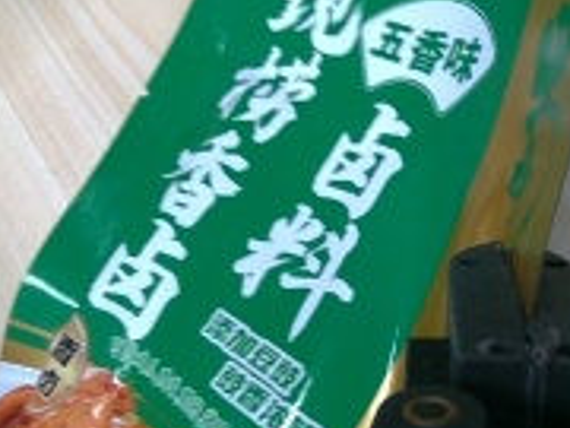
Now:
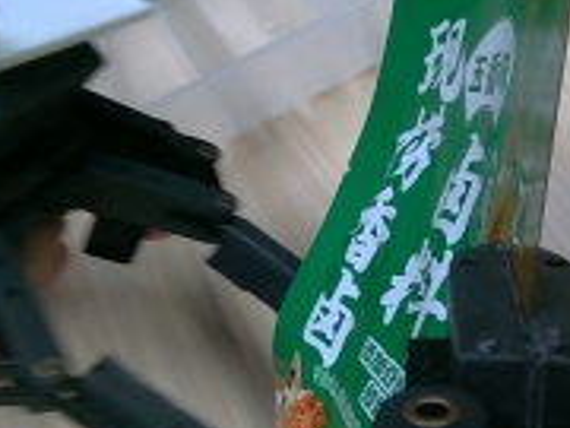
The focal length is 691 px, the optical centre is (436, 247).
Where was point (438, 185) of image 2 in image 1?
moved
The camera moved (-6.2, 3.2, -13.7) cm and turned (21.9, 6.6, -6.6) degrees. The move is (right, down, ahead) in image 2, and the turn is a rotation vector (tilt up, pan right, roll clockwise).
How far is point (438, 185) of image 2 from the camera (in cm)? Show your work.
Same point in image 1: it moved, so can't triangulate
Depth by eye ≈ 16.3 cm
